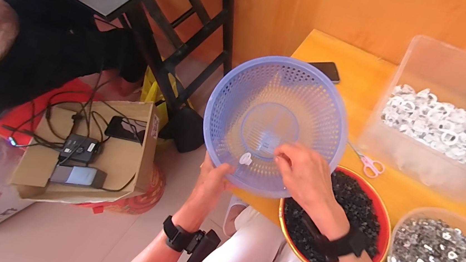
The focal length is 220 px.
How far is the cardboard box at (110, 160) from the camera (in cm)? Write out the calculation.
Opposite edges: (12, 173), (153, 173)
Actual size ≈ 45.1 cm
Size in pixels = 153 − 12 = 141 px
Distance = focal length × actual size / size in pixels = 220 × 45.1 / 141 = 70.4 cm
